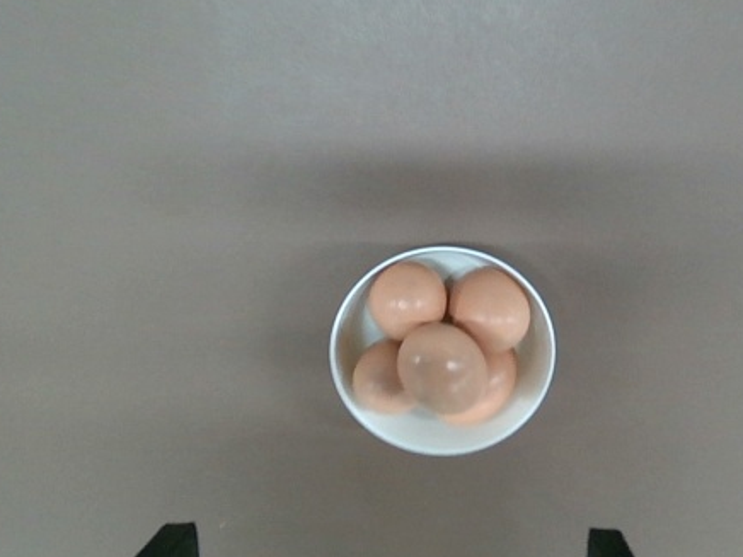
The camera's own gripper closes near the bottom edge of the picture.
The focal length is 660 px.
For the arm to point straight at the top egg at [406, 300], its up/down shift in the gripper's own frame is 4.0 centimeters up.
The bowl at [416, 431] sits 21.3 centimeters from the gripper's fingertips.
Projected onto the approach axis, the distance from the fingertips to the top egg at [406, 300] comes to 18.0 centimeters.
